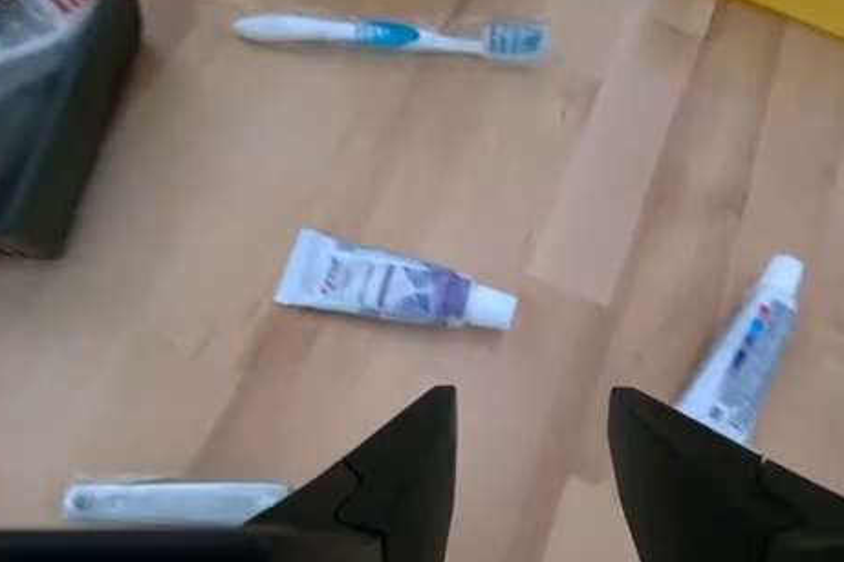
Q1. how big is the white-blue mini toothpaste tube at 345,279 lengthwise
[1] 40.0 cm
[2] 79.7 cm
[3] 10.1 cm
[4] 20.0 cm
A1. 3

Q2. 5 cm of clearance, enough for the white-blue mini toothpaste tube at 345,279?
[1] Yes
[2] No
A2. 1

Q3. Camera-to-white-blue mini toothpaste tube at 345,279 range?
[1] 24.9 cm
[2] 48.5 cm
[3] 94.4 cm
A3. 1

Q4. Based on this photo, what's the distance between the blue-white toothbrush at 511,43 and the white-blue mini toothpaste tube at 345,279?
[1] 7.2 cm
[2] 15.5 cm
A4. 2

